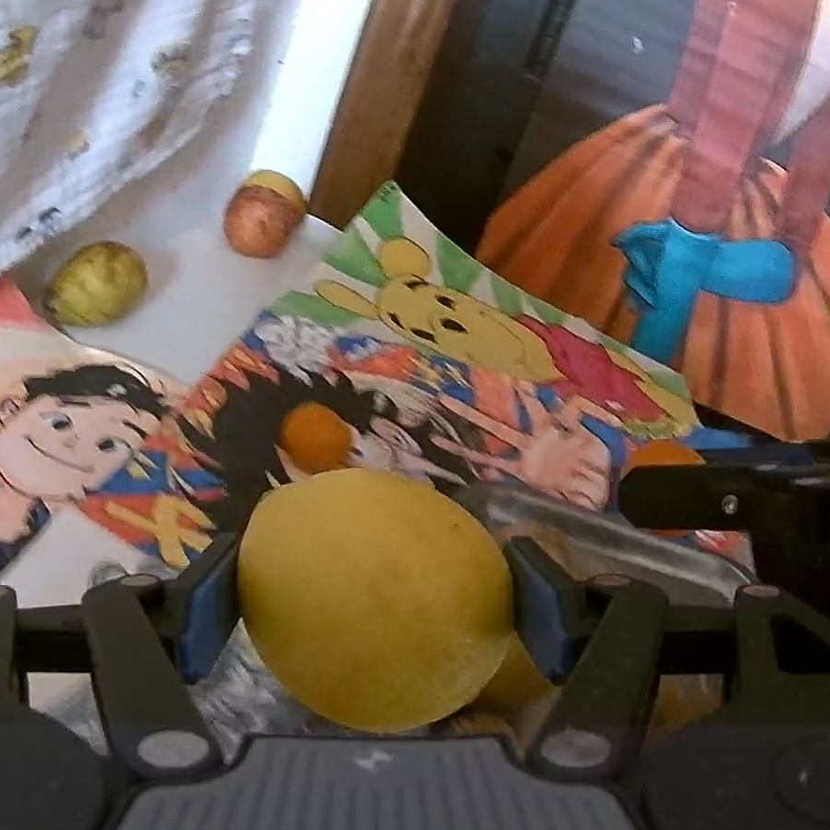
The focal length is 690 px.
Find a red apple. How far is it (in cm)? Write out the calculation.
Location: (259, 217)
Opposite edges: (232, 196), (293, 234)
Span in pixels = √((293 − 232)² + (234 − 196)²) = 72 px
Real span ≈ 6.3 cm
Depth = focal length × real span ÷ span in pixels = 690 × 6.3 ÷ 72 = 60.4 cm
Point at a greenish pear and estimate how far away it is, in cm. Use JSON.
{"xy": [96, 295], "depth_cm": 38.4}
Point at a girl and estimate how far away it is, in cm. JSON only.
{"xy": [784, 111], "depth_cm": 70.1}
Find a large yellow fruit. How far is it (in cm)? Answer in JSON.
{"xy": [369, 620], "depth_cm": 11.7}
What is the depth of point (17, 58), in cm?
25.9
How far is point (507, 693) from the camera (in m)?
0.237
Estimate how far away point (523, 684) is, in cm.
23.9
